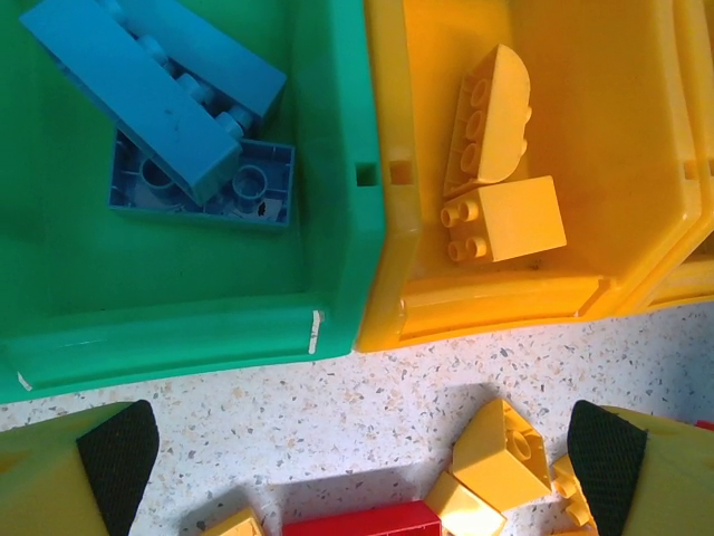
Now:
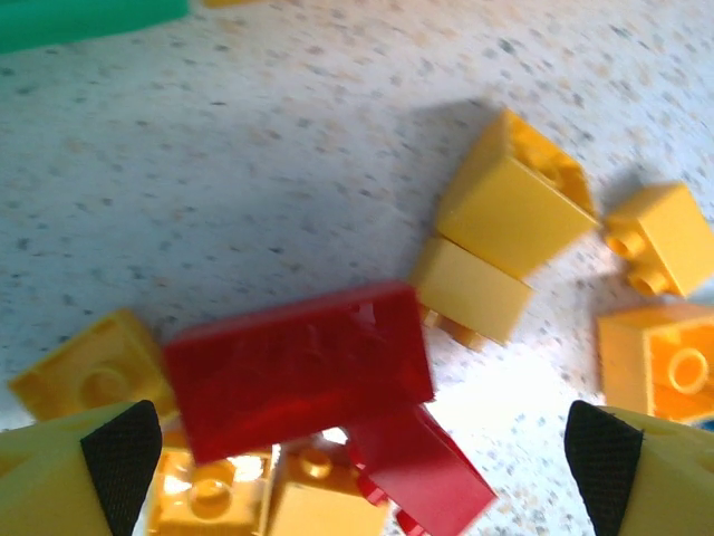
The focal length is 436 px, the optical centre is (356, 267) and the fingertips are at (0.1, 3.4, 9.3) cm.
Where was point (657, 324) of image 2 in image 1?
out of view
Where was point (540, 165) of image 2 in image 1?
[517, 440]
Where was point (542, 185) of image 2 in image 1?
[520, 467]
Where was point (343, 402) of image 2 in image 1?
out of view
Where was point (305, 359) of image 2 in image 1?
out of view
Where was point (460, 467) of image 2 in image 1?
out of view
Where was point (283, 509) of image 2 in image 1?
out of view
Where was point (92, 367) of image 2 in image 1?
out of view
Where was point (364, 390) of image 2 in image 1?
out of view
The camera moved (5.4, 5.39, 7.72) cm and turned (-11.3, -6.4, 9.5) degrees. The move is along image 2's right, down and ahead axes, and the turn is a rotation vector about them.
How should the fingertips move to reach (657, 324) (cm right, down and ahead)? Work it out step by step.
Match in image 1: out of view, so can't triangulate
Depth ≈ 12.9 cm
Right of the camera = (x − centre x) × depth / focal length = (657 − 356) × 12.9 / 436 = 8.9 cm
Down from the camera = (y − centre y) × depth / focal length = (324 − 267) × 12.9 / 436 = 1.7 cm
From the fingertips = (right, down, depth) − fingertips = (8.9, 1.7, 12.9) − (0.1, 3.4, 9.3) = (8.8, -1.7, 3.6) cm
Between the fingers? no
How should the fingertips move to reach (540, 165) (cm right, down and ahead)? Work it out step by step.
Match in image 1: (517, 440)
Lens distortion: small
With the camera's turn undone = (517, 440) rotated by (11.3, 6.4, -9.5) degrees = (585, 321)
Shift in y = 321 − 165 = 156 px
Pixels from centre = 321 − 267 = 54 px
Depth = (focal length × move down − pixels from centre × move ahead) / shift = (436 × 5.39 − 54 × 7.72) / 156 = (2350.04 − 416.88) / 156 = 1933.16 / 156 = 12.4 cm
Right of the camera = (x − centre x) × depth / focal length = (540 − 356) × 12.4 / 436 = 5.2 cm
Down from the camera = (y − centre y) × depth / focal length = (165 − 267) × 12.4 / 436 = -2.9 cm
From the fingertips = (right, down, depth) − fingertips = (5.2, -2.9, 12.4) − (0.1, 3.4, 9.3) = (5.1, -6.3, 3.1) cm
Between the fingers? no
